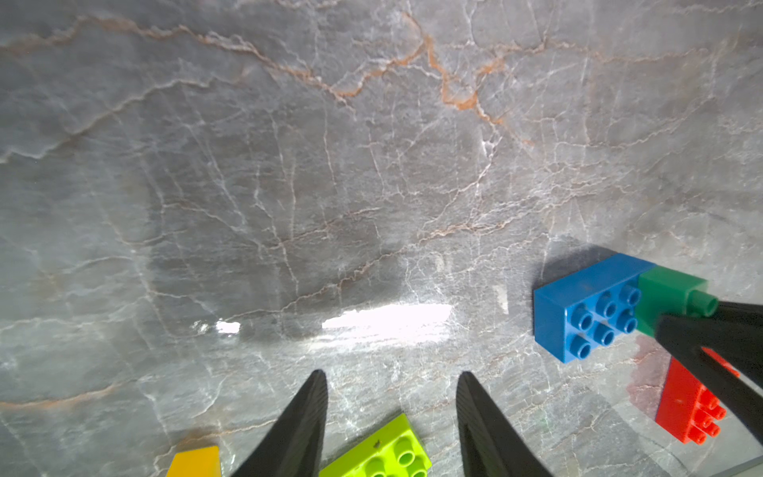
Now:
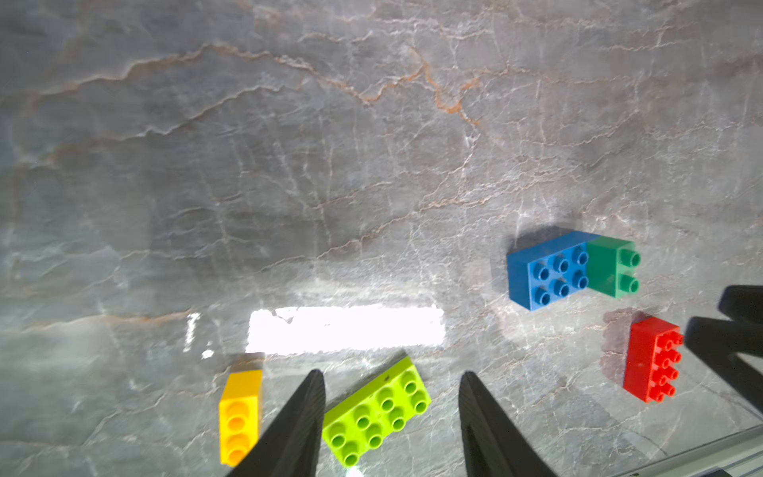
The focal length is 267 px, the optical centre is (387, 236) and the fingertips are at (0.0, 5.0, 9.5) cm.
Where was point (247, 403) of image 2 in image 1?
out of view
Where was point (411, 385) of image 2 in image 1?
[406, 456]
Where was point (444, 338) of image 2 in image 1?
[449, 389]
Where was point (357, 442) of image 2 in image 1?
out of view
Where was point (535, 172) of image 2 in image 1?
[572, 184]
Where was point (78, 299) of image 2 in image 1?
out of view
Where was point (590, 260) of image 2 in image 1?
[642, 299]
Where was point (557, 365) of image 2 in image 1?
[582, 405]
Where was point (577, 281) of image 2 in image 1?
[624, 324]
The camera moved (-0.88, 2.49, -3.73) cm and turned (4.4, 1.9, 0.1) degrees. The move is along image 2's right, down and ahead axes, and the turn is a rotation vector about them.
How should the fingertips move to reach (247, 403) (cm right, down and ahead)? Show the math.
Same point in image 1: out of view, so can't triangulate
Depth ≈ 12.2 cm
Right of the camera ≈ -6.5 cm
Down from the camera ≈ 7.2 cm
Offset = (right, down, depth) - fingertips = (-6.5, 7.2, 12.2) - (0.0, 5.0, 9.5) = (-6.5, 2.2, 2.7) cm
If I closed now, would that point be between the fingertips? no
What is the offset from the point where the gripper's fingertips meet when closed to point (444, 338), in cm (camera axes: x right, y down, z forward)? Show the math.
Same point in image 1: (449, 389)
Lens distortion: small
Corrected for the turn = (449, 389) rotated by (-4.4, -1.9, -0.1) degrees = (443, 416)
Parallax in y = 416 - 338 = 78 px
Pixels from centre = 416 - 236 = 180 px
Depth = (focal length · move down - pixels from centre · move ahead) / parallax = (267 · 2.49 - 180 · (-3.73)) / 78 = (664.83 - (-671.4)) / 78 = 1336.23 / 78 = 17.1 cm
Right of the camera ≈ 3.7 cm
Down from the camera ≈ 6.2 cm
Offset = (right, down, depth) - fingertips = (3.7, 6.2, 17.1) - (0.0, 5.0, 9.5) = (3.7, 1.2, 7.6) cm
If I closed now, would that point be between the fingertips? no
